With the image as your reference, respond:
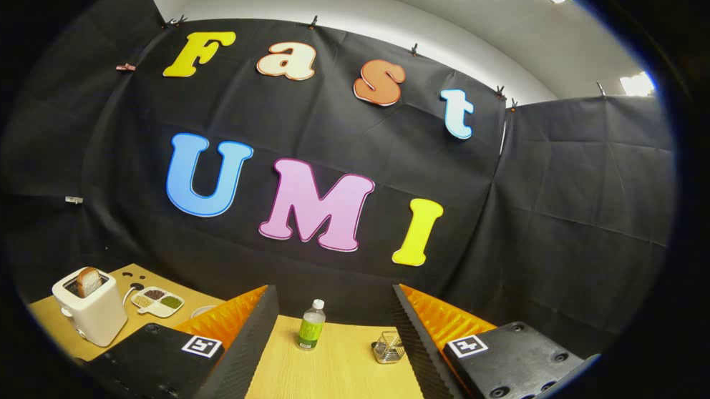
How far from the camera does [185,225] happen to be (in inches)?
27.08

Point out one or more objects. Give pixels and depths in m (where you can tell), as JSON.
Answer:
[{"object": "little wire holder", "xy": [388, 347]}, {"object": "small green bottle", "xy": [310, 325], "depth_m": 0.530}, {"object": "wooden table", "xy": [341, 374]}, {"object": "white divided dish", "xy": [158, 302], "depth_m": 0.473}, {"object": "white toaster", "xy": [90, 306]}]

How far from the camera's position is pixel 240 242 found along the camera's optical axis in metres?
0.73

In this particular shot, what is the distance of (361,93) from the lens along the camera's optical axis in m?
0.80

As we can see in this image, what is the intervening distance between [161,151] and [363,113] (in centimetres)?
79.4

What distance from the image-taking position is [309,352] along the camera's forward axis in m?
0.54

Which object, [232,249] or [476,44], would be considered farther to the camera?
[476,44]

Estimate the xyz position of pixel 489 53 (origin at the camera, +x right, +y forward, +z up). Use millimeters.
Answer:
(901, 1036, 1072)

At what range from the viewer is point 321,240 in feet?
2.59

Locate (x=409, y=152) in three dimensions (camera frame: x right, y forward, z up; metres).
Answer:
(0.203, 0.842, 0.199)

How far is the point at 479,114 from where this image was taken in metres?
0.91

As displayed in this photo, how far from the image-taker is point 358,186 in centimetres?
80.6

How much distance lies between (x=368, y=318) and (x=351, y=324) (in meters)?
0.07

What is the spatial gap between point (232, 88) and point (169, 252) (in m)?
0.76

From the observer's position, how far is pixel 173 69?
617mm

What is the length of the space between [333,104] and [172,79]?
0.72 metres

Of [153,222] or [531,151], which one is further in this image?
[531,151]

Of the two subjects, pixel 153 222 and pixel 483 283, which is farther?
pixel 483 283
